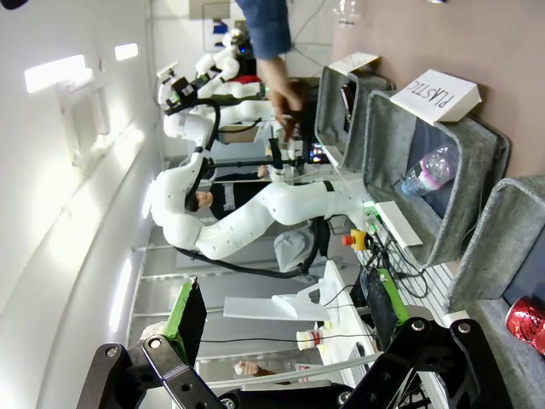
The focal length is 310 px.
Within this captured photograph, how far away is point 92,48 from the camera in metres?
2.515

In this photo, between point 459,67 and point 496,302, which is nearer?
point 496,302

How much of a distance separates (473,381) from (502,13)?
46.9 centimetres

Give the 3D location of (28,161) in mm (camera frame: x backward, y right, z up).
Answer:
(-1600, -1639, 328)

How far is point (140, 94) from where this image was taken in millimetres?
4099

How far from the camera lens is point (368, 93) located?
24.09 inches

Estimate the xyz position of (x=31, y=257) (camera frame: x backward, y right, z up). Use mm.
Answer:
(-1550, -1560, -305)

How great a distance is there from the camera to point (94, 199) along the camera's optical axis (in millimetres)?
2591

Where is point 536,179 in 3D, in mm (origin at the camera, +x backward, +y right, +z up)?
(-250, 289, 34)

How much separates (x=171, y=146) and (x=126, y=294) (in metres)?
3.006

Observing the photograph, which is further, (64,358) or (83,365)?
(83,365)

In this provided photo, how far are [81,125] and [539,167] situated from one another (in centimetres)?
303.9

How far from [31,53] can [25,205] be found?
3.634ft

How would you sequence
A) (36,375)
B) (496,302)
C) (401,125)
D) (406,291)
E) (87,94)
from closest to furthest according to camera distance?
(496,302) < (401,125) < (406,291) < (36,375) < (87,94)

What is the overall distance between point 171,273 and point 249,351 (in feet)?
4.577

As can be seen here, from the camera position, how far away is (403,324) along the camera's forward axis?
0.098 meters

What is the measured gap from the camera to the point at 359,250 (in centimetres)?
115.8

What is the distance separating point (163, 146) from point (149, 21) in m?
2.239

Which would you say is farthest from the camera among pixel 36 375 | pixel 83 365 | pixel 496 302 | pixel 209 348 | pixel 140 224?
pixel 140 224

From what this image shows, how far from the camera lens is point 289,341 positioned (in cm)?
322.5

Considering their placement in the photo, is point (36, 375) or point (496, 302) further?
point (36, 375)

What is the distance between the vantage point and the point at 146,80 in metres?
4.352

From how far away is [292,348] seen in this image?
3.251 meters
